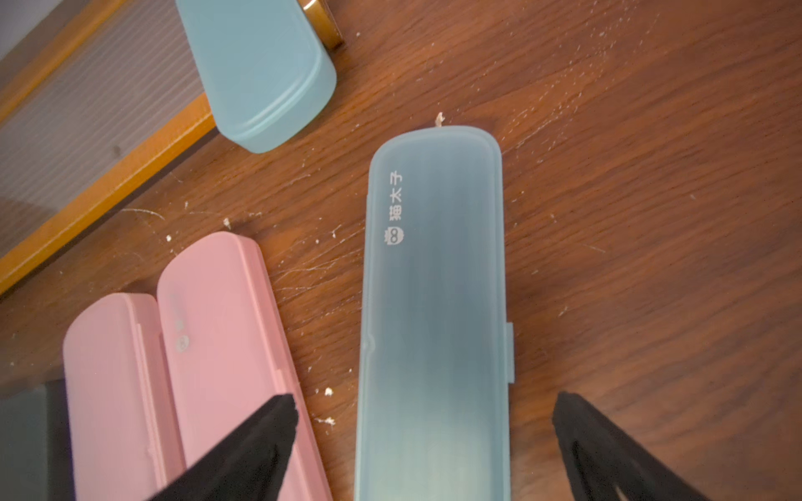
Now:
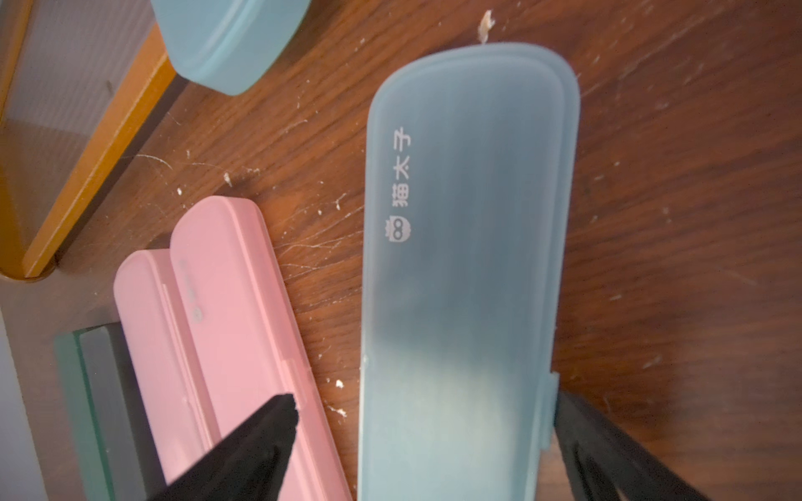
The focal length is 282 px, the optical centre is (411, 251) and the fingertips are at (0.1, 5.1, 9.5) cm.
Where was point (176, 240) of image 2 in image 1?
[167, 276]
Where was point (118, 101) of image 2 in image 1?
[129, 161]
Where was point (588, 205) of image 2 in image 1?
[510, 217]
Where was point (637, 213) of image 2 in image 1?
[538, 219]
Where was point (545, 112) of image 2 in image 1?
[483, 163]
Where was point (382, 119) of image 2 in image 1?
[381, 167]
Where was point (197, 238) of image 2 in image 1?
[198, 267]
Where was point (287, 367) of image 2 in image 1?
[281, 376]
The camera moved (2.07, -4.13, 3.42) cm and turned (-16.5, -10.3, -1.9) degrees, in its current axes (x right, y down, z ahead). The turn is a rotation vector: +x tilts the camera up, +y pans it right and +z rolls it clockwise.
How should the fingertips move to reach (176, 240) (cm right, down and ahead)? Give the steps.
Same point in image 1: (167, 276)
Lens distortion: small
Without the rotation = (167, 276) rotated by (16.5, 10.3, 1.9) degrees = (242, 189)
Parallax in x = 242 - 176 = 66 px
Pixels from centre = 242 - 411 = -169 px
Depth = (focal length * move right - pixels from centre * move ahead) / parallax = (282 * 2.07 - (-169) * 3.42) / 66 = (583.74 - (-577.98)) / 66 = 1161.72 / 66 = 17.6 cm
Right of the camera ~ -14.8 cm
Down from the camera ~ -0.6 cm
Offset = (right, down, depth) - fingertips = (-14.8, -0.6, 17.6) - (0.1, 5.1, 9.5) = (-14.9, -5.7, 8.1) cm
Is that point where the fingertips would close? no
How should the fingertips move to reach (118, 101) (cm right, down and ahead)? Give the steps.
Same point in image 1: (129, 161)
Lens distortion: small
Without the rotation = (129, 161) rotated by (16.5, 10.3, 1.9) degrees = (191, 74)
Parallax in x = 191 - 118 = 73 px
Pixels from centre = 191 - 411 = -220 px
Depth = (focal length * move right - pixels from centre * move ahead) / parallax = (282 * 2.07 - (-220) * 3.42) / 73 = (583.74 - (-752.4)) / 73 = 1336.14 / 73 = 18.3 cm
Right of the camera ~ -19.2 cm
Down from the camera ~ -9.2 cm
Offset = (right, down, depth) - fingertips = (-19.2, -9.2, 18.3) - (0.1, 5.1, 9.5) = (-19.3, -14.3, 8.8) cm
Is that point where the fingertips would close? no
